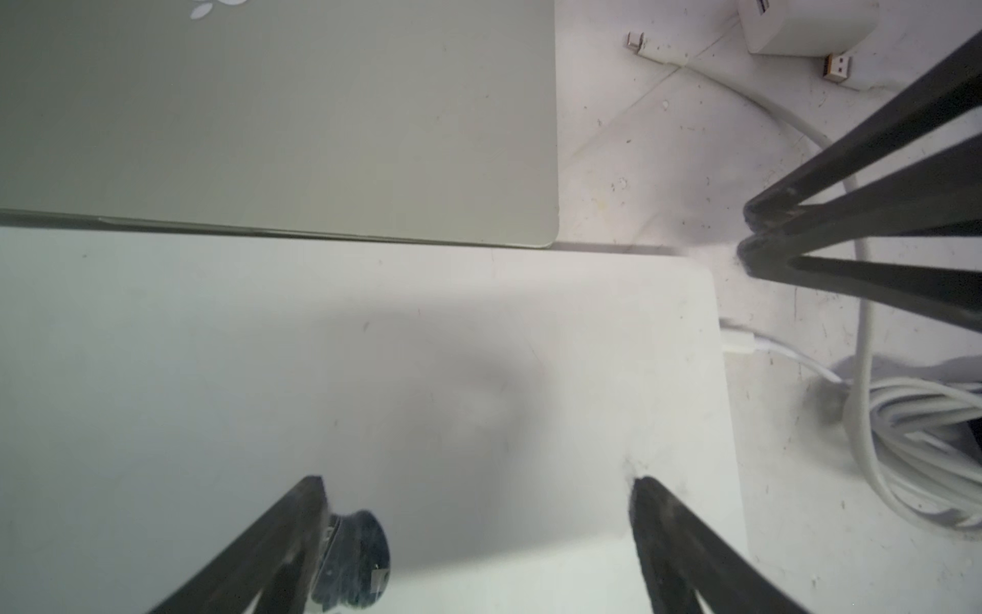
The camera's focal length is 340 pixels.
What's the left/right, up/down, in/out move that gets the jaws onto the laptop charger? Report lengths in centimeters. right by 18.0 centimeters / up by 13.0 centimeters / forward by 17.9 centimeters
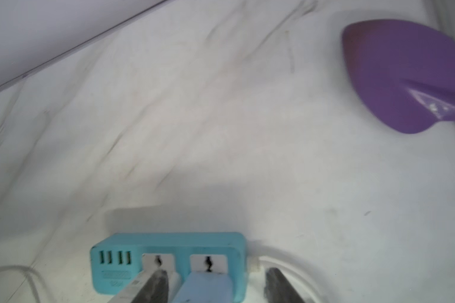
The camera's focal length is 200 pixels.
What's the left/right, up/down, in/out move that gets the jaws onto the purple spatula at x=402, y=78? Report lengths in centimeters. right by 14.1 centimeters / up by 7.6 centimeters / forward by 10.3 centimeters
